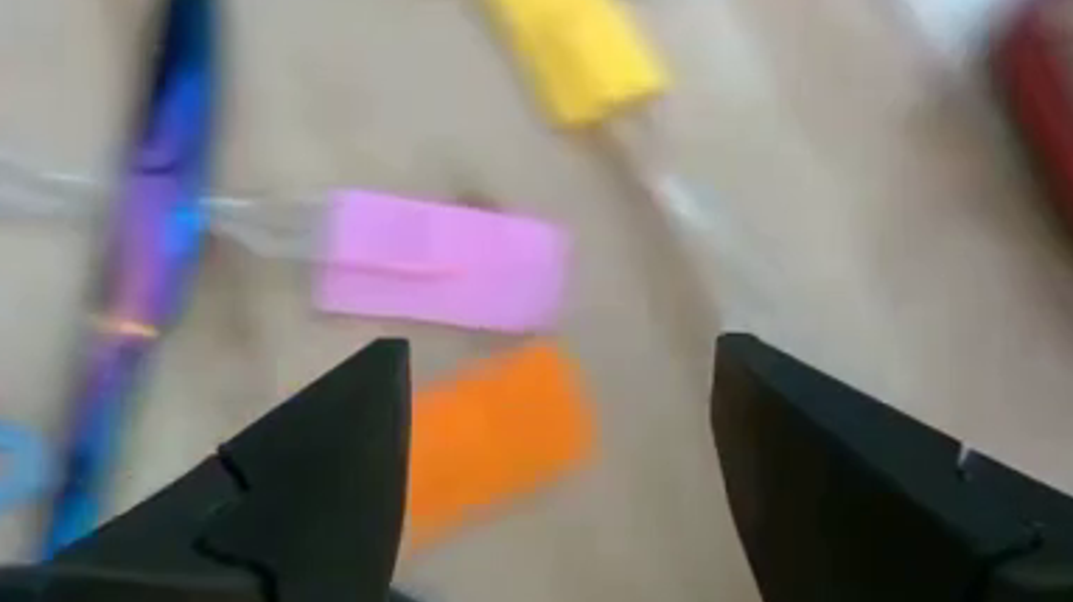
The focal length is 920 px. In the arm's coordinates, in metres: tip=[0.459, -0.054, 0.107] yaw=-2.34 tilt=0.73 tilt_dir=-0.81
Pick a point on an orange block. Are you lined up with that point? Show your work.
Orange block: at (505, 418)
Going straight down, the gripper lands at: (521, 491)
Gap right in the image ≈ -0.004 m
Gap up in the image ≈ 0.018 m
Image right, in the arm's axes = (cos(yaw), sin(yaw)) = (cos(-2.34), sin(-2.34)) = (-0.696, -0.718)
Image up, in the arm's axes = (-sin(yaw), cos(yaw)) = (0.718, -0.696)
Move = gap right × image right + gap up × image up = -0.004 × (-0.696, -0.718) + 0.018 × (0.718, -0.696) = (0.016, -0.010) m
New position = tip + move = (0.459, -0.054) + (0.016, -0.010) = (0.475, -0.064) m
Distance to move = √(0.016² + (-0.010)²) = 0.019 m
Lined up (within 0.02 m)? 0.019 < 0.02, so yes
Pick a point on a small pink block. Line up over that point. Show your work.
Small pink block: at (424, 261)
Going straight down, the gripper lands at: (521, 491)
Gap right in the image ≈ -0.025 m
Gap up in the image ≈ 0.057 m
Image right, in the arm's axes = (cos(yaw), sin(yaw)) = (cos(-2.34), sin(-2.34)) = (-0.696, -0.718)
Image up, in the arm's axes = (-sin(yaw), cos(yaw)) = (0.718, -0.696)
Move = gap right × image right + gap up × image up = -0.025 × (-0.696, -0.718) + 0.057 × (0.718, -0.696) = (0.058, -0.022) m
New position = tip + move = (0.459, -0.054) + (0.058, -0.022) = (0.517, -0.076) m
Distance to move = √(0.058² + (-0.022)²) = 0.062 m
Lined up before moving (within 0.02 m)? 0.062 ≥ 0.02, so no
